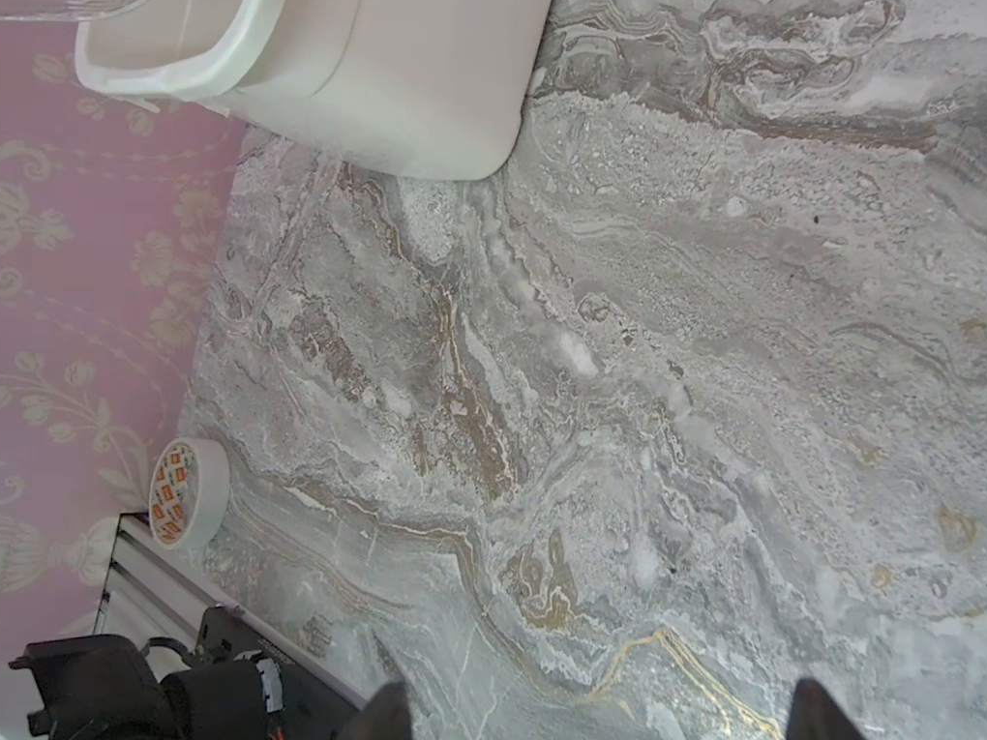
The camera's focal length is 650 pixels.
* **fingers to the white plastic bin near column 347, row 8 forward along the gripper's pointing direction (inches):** 11.0
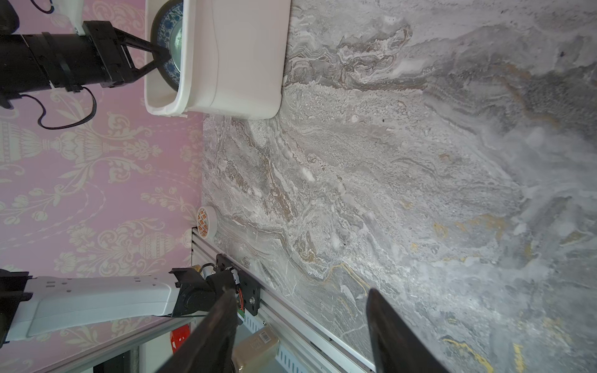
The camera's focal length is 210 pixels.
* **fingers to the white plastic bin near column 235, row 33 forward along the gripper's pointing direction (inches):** 11.8
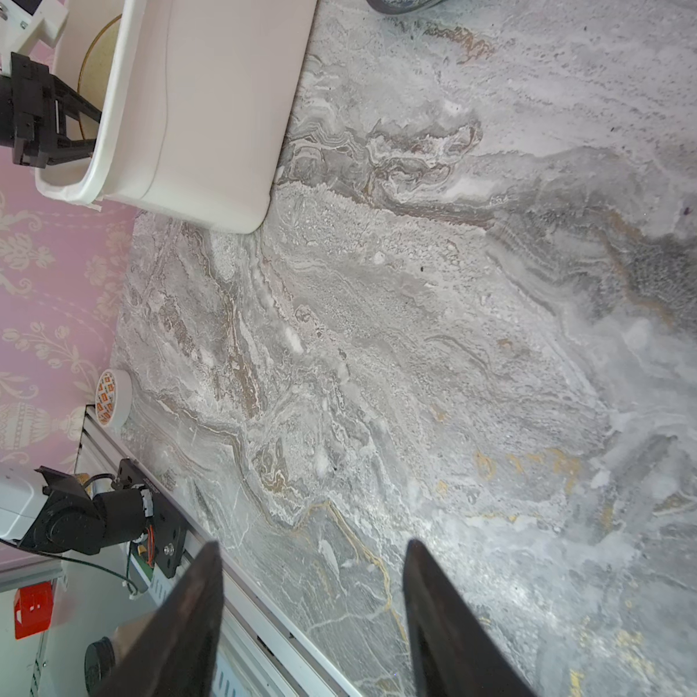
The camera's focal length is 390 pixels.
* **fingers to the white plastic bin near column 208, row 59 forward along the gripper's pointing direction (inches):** 13.4
